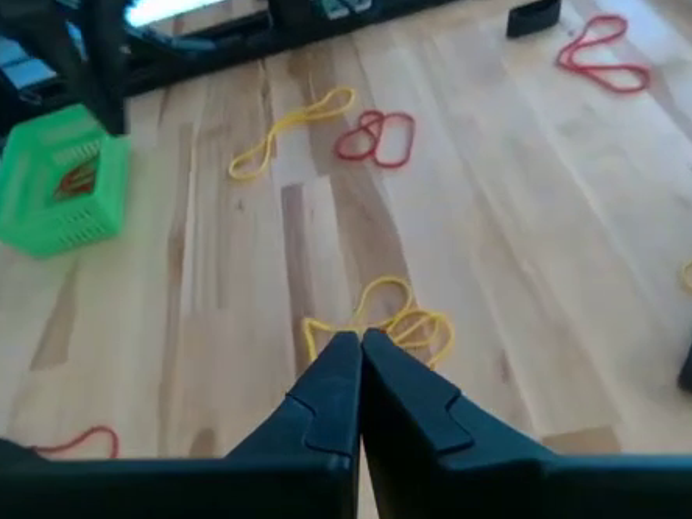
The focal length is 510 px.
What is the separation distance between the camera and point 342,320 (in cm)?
35.0

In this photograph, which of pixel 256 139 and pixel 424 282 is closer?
pixel 424 282

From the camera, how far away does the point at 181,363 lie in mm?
353

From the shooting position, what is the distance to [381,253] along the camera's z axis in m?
0.38

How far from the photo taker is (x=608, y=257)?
1.111 ft

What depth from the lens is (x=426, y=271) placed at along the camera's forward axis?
0.36m

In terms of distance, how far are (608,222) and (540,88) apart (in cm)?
15.8

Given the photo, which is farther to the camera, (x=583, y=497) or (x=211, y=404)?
(x=211, y=404)

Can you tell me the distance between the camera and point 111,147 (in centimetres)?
46.0

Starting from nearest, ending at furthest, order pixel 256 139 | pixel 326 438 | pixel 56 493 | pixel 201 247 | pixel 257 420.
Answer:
pixel 56 493
pixel 326 438
pixel 257 420
pixel 201 247
pixel 256 139

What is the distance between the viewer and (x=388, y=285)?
14.13 inches

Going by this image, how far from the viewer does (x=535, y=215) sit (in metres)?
0.37

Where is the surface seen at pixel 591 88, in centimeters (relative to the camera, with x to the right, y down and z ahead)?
(20.6, -14.5, 44.0)

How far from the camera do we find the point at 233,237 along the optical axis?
1.373ft

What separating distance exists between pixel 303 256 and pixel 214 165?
0.16m

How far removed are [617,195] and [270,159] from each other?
0.935 feet

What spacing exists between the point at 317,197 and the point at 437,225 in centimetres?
10.5

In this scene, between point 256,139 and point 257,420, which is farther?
point 256,139

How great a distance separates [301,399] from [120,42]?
262mm

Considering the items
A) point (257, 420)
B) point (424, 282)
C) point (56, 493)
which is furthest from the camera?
point (424, 282)

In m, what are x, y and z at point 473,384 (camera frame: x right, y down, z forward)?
(0.075, 0.074, 0.305)

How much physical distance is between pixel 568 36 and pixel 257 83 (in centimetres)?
31.2

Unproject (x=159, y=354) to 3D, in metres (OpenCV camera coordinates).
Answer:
(-0.137, 0.070, 0.361)
